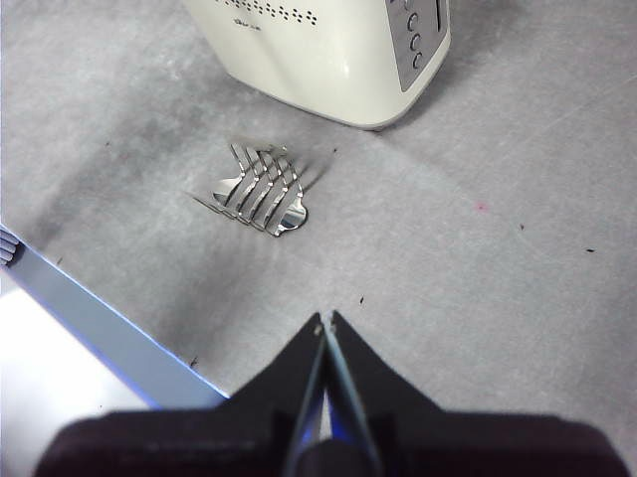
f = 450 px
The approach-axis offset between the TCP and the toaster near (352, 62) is 286 millimeters.
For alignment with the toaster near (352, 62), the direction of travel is right.
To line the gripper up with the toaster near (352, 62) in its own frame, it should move 21 millimeters right and 73 millimeters up.
